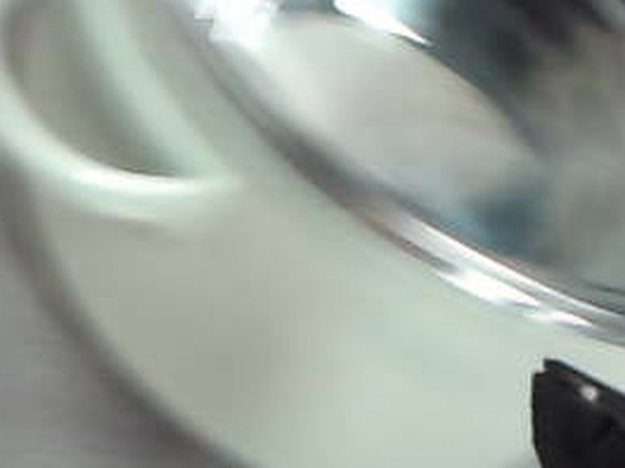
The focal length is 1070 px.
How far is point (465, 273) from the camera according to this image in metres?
0.202

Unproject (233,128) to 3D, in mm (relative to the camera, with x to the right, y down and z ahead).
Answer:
(-15, -20, 204)

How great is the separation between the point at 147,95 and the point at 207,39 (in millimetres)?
18

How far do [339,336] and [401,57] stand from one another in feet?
0.670

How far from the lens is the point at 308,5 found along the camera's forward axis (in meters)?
0.397

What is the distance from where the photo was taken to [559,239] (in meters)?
0.371

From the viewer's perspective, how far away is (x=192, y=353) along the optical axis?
0.255 metres

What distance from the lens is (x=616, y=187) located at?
372mm

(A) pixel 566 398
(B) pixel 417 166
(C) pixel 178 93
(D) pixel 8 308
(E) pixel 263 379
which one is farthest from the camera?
(B) pixel 417 166

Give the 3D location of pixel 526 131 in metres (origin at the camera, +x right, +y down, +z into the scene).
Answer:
(0.076, -0.037, 0.400)

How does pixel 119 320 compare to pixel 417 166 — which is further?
pixel 417 166

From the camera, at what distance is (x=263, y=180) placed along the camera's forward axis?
20.5 centimetres

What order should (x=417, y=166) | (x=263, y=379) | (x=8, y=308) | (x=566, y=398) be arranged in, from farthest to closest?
(x=417, y=166) > (x=8, y=308) > (x=263, y=379) > (x=566, y=398)

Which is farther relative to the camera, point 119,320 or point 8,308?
point 8,308

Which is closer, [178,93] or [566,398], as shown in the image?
[566,398]

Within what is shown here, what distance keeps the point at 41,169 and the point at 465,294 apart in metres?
0.082

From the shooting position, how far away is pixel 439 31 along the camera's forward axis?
1.339 feet

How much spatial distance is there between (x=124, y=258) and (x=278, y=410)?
0.050 m

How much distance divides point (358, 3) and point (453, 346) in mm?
216

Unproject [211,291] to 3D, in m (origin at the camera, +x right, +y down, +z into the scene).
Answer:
(-0.022, 0.013, 0.234)

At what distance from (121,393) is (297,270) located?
0.119 metres

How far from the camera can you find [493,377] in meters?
0.222

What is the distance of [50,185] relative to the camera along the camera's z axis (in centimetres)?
20.1
